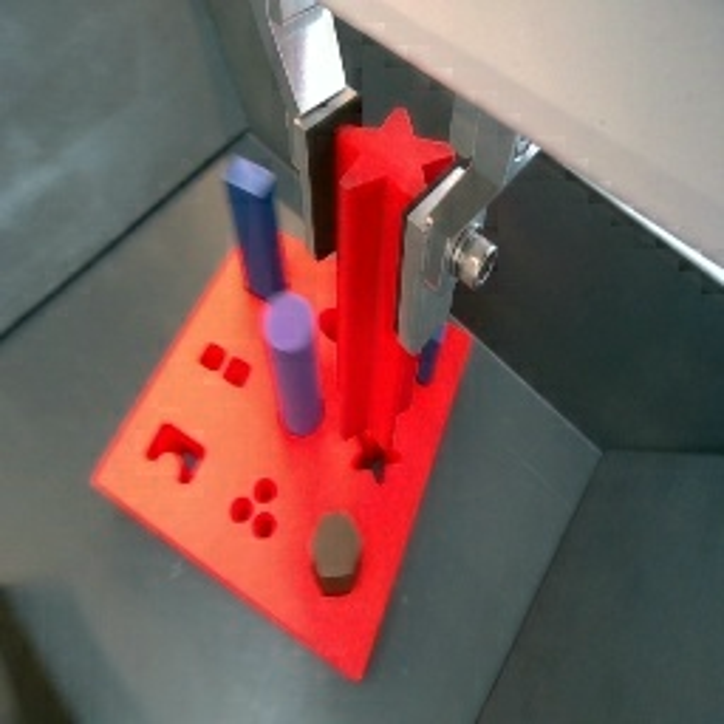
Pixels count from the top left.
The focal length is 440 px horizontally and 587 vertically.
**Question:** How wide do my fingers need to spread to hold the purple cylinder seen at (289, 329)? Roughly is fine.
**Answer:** 27 mm

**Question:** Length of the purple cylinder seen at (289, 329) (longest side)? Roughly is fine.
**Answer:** 98 mm

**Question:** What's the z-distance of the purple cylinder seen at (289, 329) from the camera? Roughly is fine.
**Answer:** 273 mm

